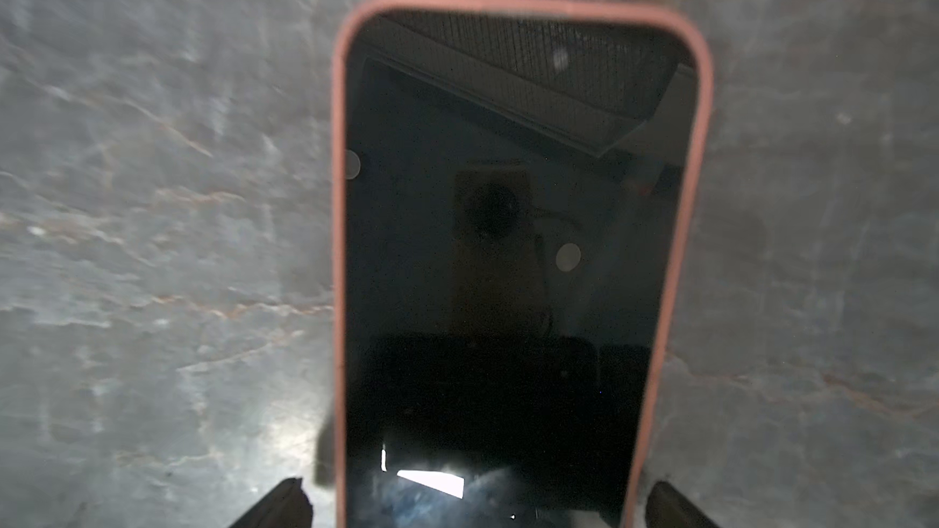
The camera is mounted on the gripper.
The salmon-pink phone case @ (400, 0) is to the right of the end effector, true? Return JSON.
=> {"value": false}
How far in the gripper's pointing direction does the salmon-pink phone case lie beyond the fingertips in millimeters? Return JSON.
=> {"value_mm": 32}
